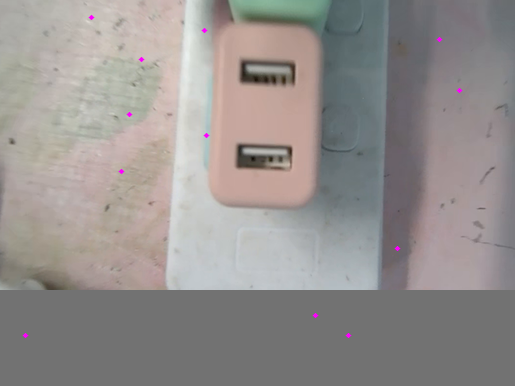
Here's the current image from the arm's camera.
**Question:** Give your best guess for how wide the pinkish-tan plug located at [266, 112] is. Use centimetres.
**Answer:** 2.6 cm

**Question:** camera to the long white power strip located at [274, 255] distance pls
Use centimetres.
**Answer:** 11.6 cm

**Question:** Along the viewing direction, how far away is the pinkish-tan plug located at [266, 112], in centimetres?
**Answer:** 7.6 cm

